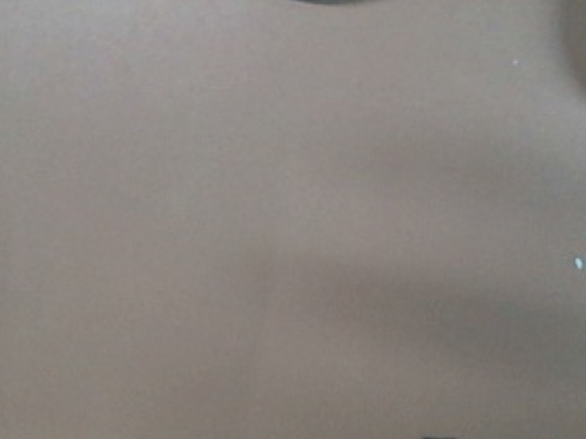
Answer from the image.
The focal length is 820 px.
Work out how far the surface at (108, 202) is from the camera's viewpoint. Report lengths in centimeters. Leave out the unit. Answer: 51.7
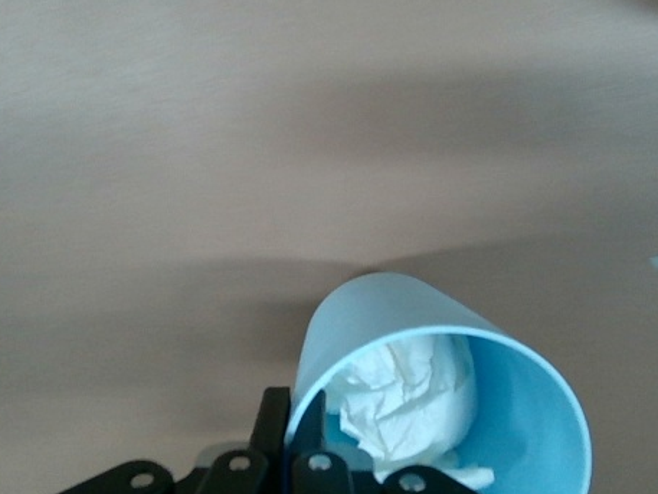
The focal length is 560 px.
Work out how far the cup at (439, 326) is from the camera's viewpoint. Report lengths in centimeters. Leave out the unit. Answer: 14.1
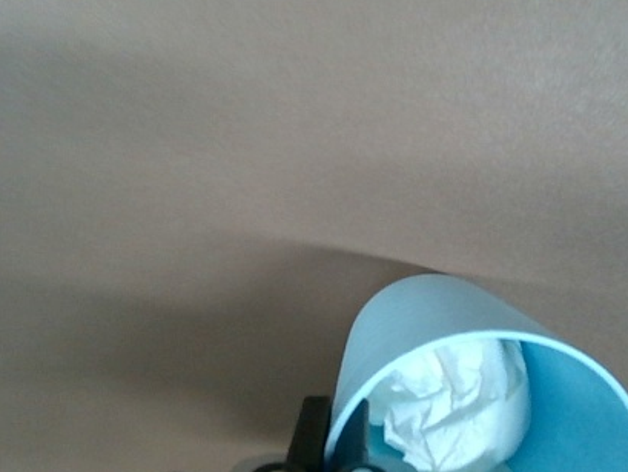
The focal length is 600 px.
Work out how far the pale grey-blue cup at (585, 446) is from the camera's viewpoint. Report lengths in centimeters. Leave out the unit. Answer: 15.9
